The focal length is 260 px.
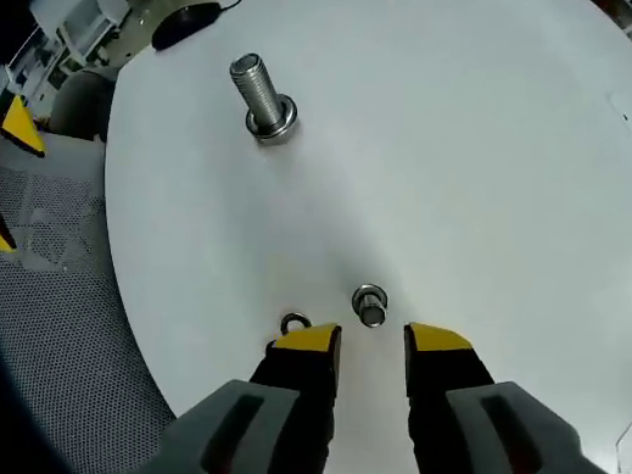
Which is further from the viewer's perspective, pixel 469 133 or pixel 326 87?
pixel 326 87

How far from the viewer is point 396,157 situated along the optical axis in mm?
160

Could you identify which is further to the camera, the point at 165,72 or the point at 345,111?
the point at 165,72

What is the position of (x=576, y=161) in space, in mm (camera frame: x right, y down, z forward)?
(226, -61, 129)

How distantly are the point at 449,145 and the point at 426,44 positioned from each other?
0.117m

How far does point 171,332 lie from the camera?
0.171 metres

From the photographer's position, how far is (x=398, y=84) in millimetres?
169

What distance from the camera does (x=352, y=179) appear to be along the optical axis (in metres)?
0.163

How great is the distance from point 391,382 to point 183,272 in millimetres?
163

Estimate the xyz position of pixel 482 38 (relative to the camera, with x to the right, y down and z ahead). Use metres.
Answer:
(0.166, -0.208, 0.164)

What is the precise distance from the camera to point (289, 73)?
7.45 inches

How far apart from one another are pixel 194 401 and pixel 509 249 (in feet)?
0.864

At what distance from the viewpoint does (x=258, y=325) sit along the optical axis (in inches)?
6.27

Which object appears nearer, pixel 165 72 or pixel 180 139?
pixel 180 139

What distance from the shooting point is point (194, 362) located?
164 mm

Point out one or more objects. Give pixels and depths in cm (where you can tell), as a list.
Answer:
- washer [294,322]: 15.6 cm
- larger threaded stud [258,96]: 13.2 cm
- white table [503,141]: 14.6 cm
- small stud [372,305]

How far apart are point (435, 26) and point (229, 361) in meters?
0.352

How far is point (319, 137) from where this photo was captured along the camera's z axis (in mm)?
172
